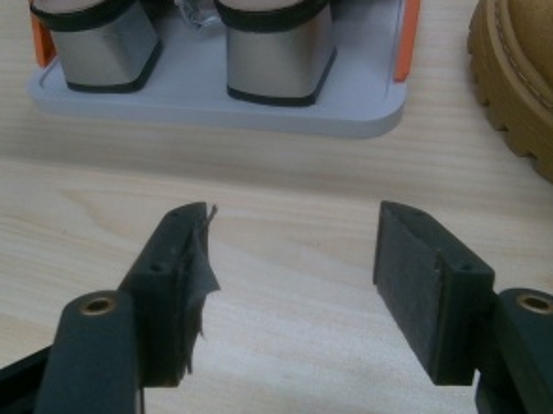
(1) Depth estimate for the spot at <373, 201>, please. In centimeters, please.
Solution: 18.7 cm or so.
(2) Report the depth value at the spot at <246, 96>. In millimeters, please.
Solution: Its depth is about 217 mm.
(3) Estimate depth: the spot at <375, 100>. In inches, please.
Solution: Roughly 8.3 in.
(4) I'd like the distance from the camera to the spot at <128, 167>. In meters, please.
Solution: The depth is 0.219 m.
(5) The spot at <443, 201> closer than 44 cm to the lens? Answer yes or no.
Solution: yes
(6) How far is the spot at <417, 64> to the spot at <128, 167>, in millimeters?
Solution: 173 mm
